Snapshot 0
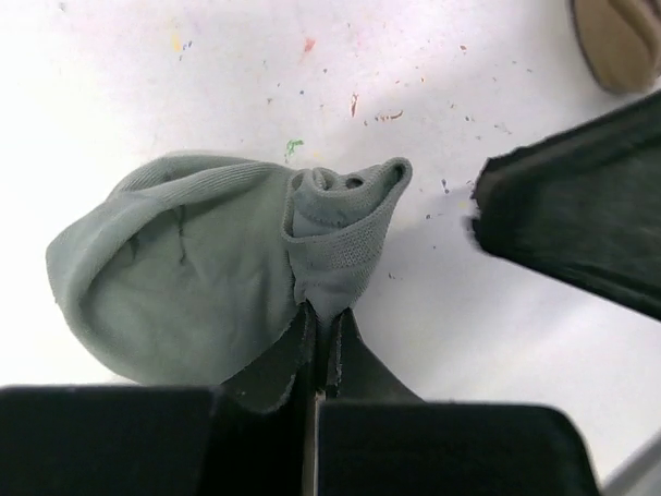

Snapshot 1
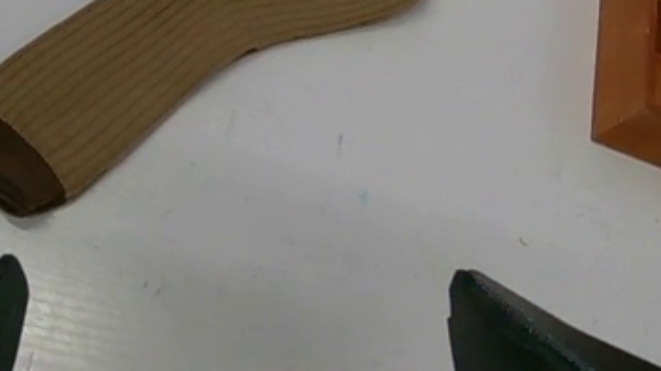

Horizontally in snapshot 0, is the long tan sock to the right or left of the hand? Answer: right
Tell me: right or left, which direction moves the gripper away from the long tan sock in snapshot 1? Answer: right
